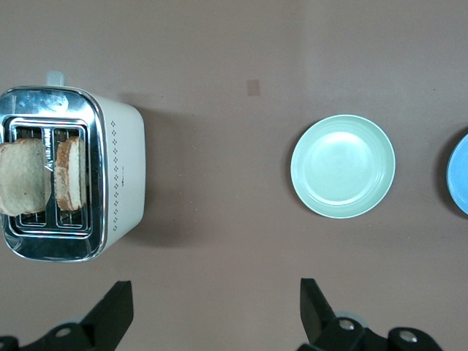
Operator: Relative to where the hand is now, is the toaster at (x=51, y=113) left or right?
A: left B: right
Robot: A
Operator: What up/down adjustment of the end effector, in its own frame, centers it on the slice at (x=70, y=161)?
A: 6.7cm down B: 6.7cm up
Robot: B
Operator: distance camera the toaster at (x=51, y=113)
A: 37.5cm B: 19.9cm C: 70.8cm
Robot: A
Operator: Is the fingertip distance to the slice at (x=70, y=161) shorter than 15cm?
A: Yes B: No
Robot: B
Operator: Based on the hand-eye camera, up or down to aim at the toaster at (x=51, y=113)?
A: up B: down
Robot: A
